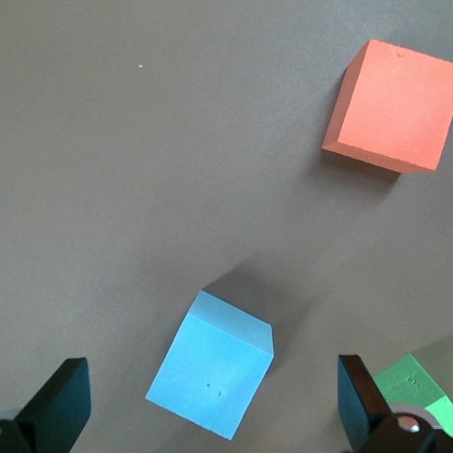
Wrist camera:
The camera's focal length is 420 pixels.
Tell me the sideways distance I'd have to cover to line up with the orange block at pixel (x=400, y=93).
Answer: Right by 10.2 cm
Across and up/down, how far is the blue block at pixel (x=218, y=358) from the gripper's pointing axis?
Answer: Left by 0.2 cm / down by 4.1 cm
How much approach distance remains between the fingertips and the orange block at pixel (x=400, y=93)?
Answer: Roughly 9.0 cm
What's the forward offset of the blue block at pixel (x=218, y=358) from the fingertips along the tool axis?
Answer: Roughly 8.8 cm
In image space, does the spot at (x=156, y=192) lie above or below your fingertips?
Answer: Above
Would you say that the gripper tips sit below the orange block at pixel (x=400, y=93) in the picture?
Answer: Yes
